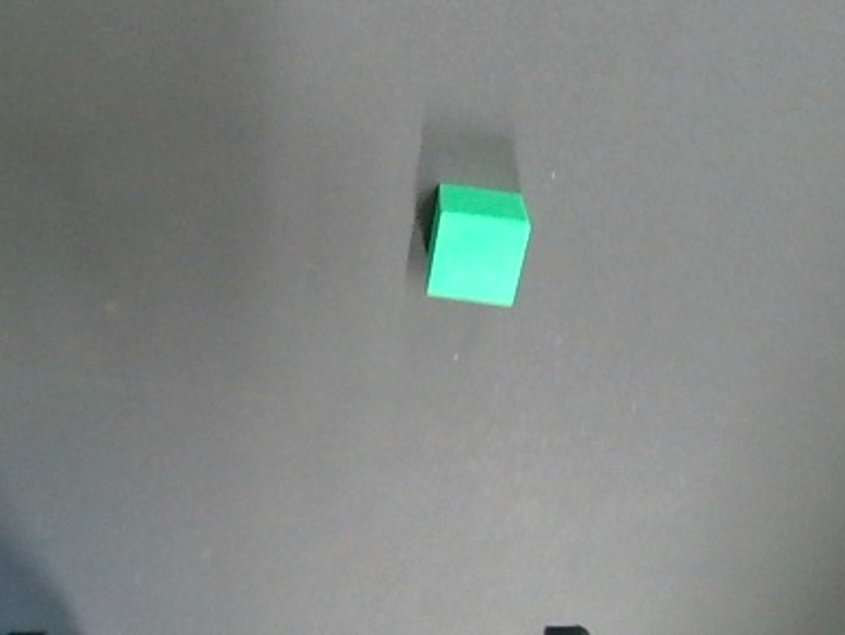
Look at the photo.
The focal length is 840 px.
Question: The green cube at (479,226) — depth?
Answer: about 0.320 m

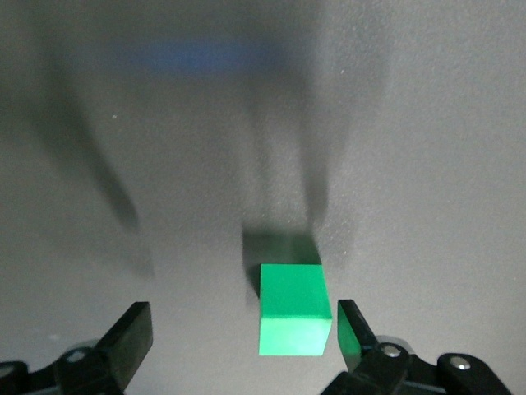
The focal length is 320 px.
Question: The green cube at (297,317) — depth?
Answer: about 0.148 m

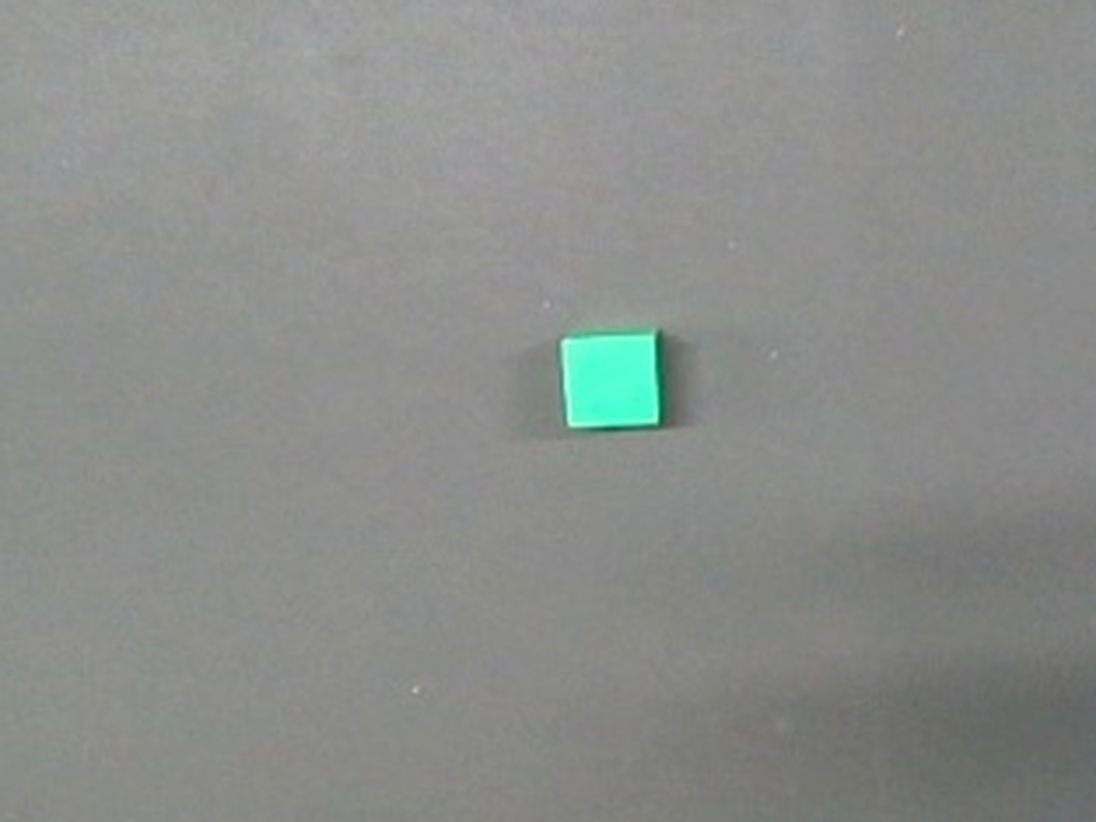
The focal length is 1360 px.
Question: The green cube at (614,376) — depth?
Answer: about 0.551 m

